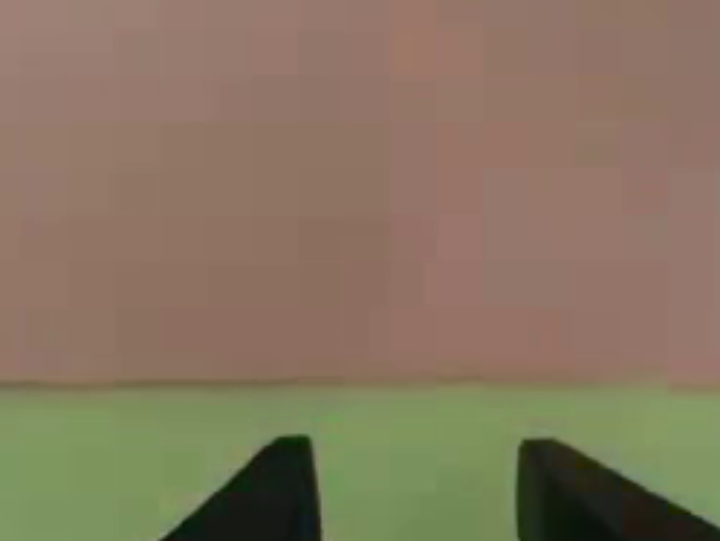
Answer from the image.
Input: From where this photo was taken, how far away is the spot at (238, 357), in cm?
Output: It's roughly 13.0 cm from the lens.
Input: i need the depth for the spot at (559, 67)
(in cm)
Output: Somewhere near 13.9 cm.
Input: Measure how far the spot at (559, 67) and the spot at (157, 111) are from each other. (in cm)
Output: Looks like 5.9 cm.
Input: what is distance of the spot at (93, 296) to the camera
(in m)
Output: 0.131 m, roughly.
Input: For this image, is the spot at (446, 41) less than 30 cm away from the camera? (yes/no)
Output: yes
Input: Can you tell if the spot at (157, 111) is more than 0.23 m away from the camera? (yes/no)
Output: no
